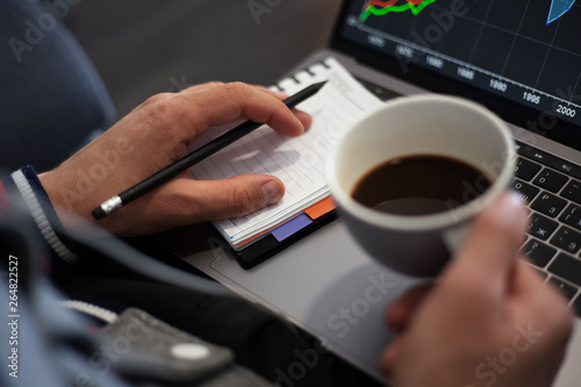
the white ceramic mug seen at [418, 138] range from camera: 0.391 metres
the pencil seen at [192, 158] depth: 0.470 metres
far object pixel [384, 190] vs the laptop key seen at [551, 180]: The laptop key seen at [551, 180]
which farther pixel [55, 328] vs pixel [226, 222]: Pixel [226, 222]
the lined notebook page seen at [288, 151] camera distance: 0.495 metres
pixel [146, 159] range from camera: 0.469 metres
